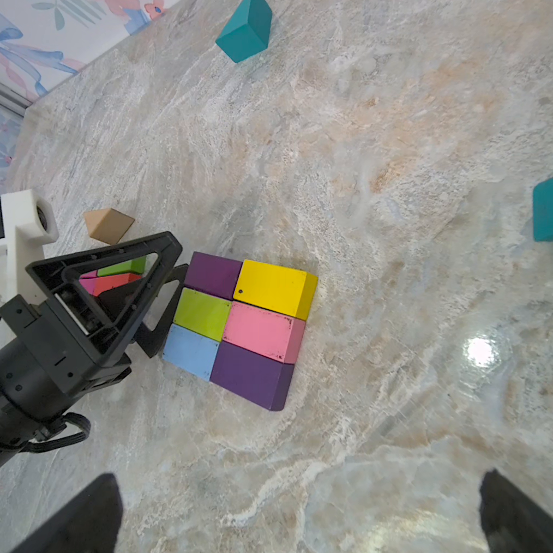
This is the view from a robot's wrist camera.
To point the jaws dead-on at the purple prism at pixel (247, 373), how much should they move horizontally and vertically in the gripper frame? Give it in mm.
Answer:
43 mm left and 79 mm down
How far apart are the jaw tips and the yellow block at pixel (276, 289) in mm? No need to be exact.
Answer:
174 mm
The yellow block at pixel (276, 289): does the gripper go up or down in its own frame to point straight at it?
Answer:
down
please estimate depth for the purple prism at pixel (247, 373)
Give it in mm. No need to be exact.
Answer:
257 mm
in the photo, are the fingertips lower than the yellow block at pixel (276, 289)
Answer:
yes
